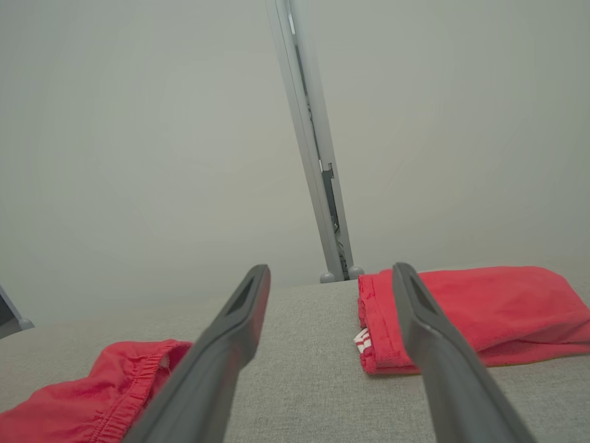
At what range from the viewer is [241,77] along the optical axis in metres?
0.647

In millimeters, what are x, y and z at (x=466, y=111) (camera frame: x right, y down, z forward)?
(342, -220, 586)

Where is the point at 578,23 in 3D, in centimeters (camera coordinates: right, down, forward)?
(51.1, -36.3, 50.1)

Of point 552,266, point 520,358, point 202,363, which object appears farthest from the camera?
point 552,266

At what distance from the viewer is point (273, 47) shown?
2.034 feet

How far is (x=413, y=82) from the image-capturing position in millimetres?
591

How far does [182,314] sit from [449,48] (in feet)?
2.162

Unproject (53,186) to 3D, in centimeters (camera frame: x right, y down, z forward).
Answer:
(-59.3, -8.4, 80.4)

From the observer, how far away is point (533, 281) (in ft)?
0.890

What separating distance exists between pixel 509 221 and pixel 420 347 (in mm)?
718

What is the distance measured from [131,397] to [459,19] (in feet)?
2.381

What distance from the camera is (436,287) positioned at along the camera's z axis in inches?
12.03

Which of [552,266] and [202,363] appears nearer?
[202,363]

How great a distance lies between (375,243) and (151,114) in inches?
22.69

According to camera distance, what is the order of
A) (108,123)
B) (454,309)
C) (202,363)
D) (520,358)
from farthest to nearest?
(108,123), (454,309), (520,358), (202,363)

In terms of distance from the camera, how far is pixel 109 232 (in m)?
0.819

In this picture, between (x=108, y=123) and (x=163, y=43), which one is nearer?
(x=163, y=43)

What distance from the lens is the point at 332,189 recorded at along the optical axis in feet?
2.272

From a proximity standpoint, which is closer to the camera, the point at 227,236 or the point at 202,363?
the point at 202,363

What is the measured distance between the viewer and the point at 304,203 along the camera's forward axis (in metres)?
0.705

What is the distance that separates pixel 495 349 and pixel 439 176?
480 mm

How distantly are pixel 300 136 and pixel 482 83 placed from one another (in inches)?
14.58

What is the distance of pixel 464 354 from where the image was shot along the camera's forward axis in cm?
6.2
